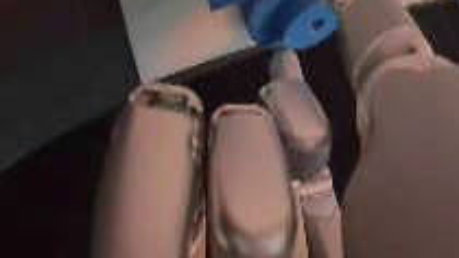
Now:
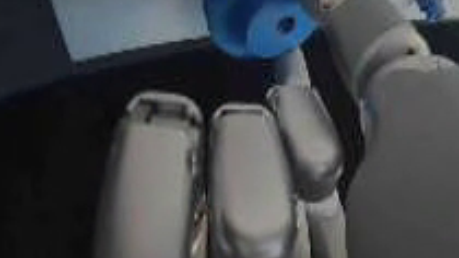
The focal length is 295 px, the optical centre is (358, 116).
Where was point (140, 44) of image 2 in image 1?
[204, 57]
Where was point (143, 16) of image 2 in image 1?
[208, 31]
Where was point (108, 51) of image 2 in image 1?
[174, 68]
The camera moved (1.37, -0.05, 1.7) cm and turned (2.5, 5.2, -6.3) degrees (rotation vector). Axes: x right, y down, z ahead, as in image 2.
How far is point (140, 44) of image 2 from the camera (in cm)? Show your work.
Same point in image 1: (204, 57)
Lens distortion: too large to triangulate
Depth ~ 11.7 cm
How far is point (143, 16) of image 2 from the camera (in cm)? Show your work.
Same point in image 1: (208, 31)
Lens distortion: too large to triangulate
Depth ~ 10.4 cm
